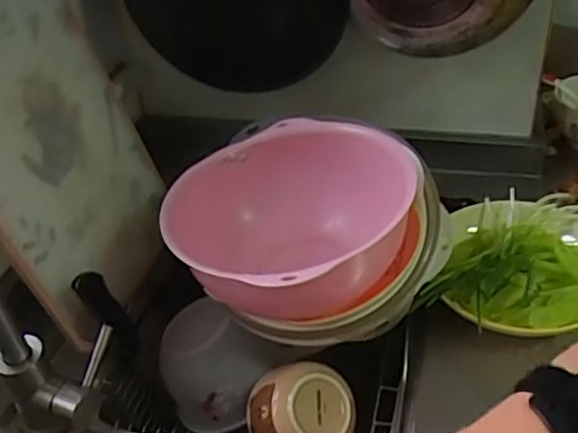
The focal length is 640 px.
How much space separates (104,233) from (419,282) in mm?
352

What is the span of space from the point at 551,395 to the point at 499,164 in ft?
1.92

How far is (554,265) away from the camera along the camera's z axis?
67.3 cm

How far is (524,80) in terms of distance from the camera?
800mm

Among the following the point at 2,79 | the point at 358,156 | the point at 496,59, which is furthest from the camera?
the point at 496,59

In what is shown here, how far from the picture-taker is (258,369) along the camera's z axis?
0.70 meters

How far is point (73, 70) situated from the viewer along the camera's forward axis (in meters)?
0.69

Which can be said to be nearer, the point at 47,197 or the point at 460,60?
the point at 47,197

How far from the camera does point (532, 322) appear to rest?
62.9 centimetres

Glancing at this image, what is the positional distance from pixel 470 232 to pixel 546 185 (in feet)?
0.60

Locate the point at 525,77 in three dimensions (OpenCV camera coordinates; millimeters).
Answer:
(295, -174, 796)

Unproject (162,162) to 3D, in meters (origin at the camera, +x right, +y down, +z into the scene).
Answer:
(-0.213, -0.091, 1.075)

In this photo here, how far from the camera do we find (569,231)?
711 millimetres

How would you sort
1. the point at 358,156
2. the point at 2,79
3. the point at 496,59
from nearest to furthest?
the point at 2,79 → the point at 358,156 → the point at 496,59

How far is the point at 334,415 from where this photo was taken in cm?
65.4

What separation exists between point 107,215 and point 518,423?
1.761 feet

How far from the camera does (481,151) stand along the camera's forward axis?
84.8cm

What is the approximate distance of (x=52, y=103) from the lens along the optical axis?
26.15 inches

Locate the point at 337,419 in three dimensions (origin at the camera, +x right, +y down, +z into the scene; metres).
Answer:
(0.050, 0.207, 0.654)

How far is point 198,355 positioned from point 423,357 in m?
0.23

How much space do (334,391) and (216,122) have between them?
0.46 metres

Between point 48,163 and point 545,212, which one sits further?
point 545,212

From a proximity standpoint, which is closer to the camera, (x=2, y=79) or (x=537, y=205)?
(x=2, y=79)
